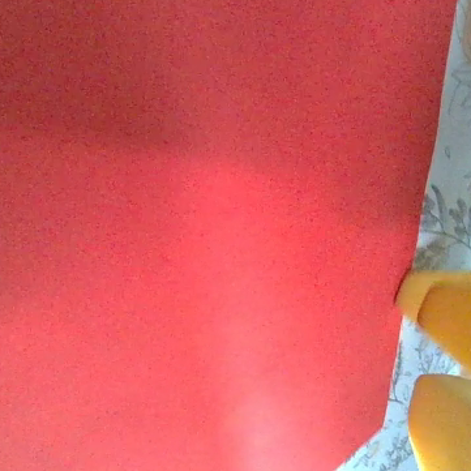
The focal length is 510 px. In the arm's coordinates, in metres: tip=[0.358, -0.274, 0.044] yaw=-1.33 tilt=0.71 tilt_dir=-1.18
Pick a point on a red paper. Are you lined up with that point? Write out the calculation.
Red paper: pixel (106, 188)
Spot straight below the gripper: (106, 343)
Error right in the image ~ 0.003 m
Error up in the image ~ 0.035 m
Image right, in the arm's axes = (cos(yaw), sin(yaw)) = (cos(-1.33), sin(-1.33)) = (0.238, -0.971)
Image up, in the arm's axes = (-sin(yaw), cos(yaw)) = (0.971, 0.238)
Move = error right * image right + error up * image up = 0.003 * (0.238, -0.971) + 0.035 * (0.971, 0.238) = (0.035, 0.005) m
Goal = tip + move = (0.358, -0.274) + (0.035, 0.005) = (0.393, -0.269) m
Length of the move = sqrt(0.035**2 + 0.005**2) = 0.035 m
Lined up (within 0.02 m)? 0.035 >= 0.02, so no
